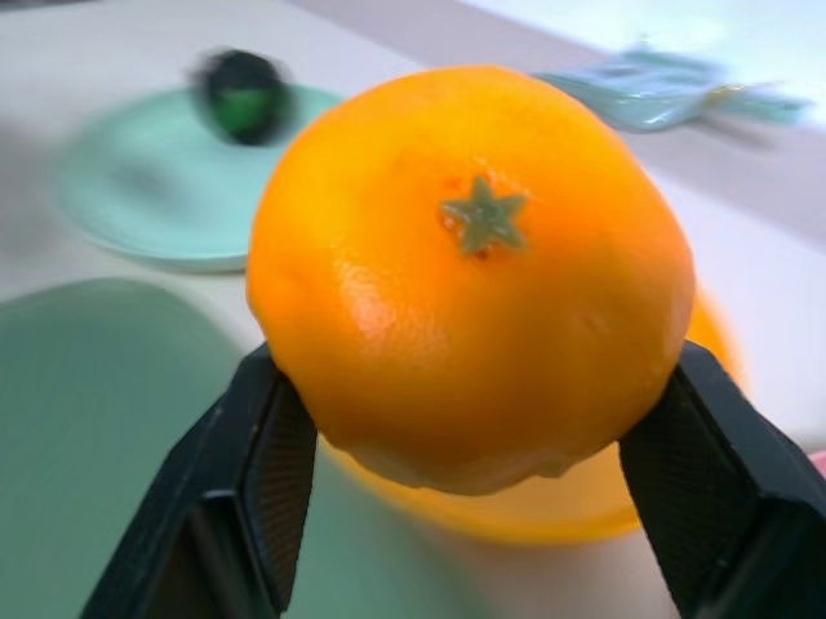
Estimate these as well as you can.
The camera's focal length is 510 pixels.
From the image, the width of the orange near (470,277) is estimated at 57 millimeters.
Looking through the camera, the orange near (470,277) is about 61 millimeters away.
